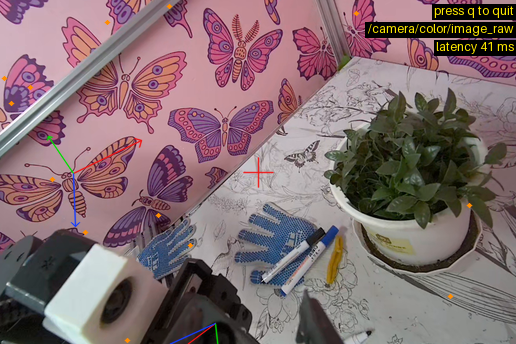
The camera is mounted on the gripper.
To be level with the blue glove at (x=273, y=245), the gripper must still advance 32.9 cm.
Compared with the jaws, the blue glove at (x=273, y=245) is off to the right.
